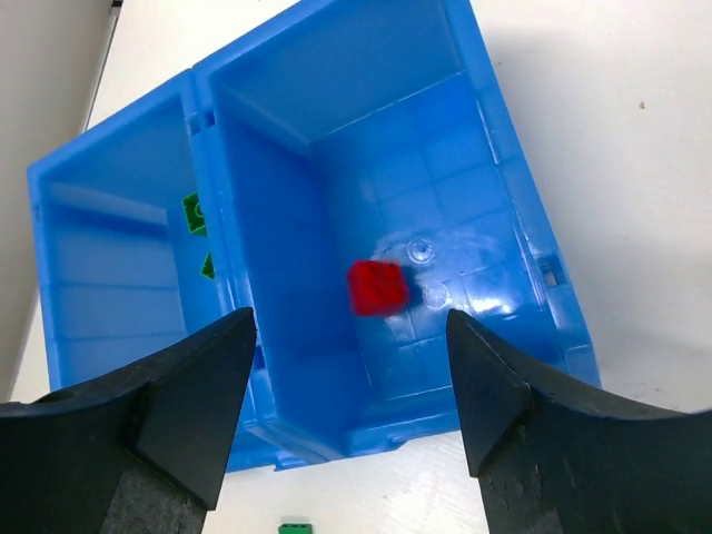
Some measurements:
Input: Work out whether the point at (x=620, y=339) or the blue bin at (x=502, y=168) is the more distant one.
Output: Between the point at (x=620, y=339) and the blue bin at (x=502, y=168), the more distant from the lens is the point at (x=620, y=339).
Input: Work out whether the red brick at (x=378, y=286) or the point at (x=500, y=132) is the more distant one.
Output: Between the red brick at (x=378, y=286) and the point at (x=500, y=132), the more distant from the lens is the red brick at (x=378, y=286).
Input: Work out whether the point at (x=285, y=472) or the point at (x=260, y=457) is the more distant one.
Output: Between the point at (x=285, y=472) and the point at (x=260, y=457), the more distant from the lens is the point at (x=285, y=472).
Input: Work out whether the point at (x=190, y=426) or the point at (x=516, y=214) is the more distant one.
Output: Between the point at (x=190, y=426) and the point at (x=516, y=214), the more distant from the lens is the point at (x=516, y=214).
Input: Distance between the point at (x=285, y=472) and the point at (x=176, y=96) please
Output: The distance separating the point at (x=285, y=472) and the point at (x=176, y=96) is roughly 26.9 cm.
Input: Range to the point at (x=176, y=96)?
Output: The point at (x=176, y=96) has a depth from the camera of 25.3 cm.
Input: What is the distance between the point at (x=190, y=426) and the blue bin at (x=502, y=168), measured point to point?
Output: The point at (x=190, y=426) and the blue bin at (x=502, y=168) sit about 14.6 cm from each other.
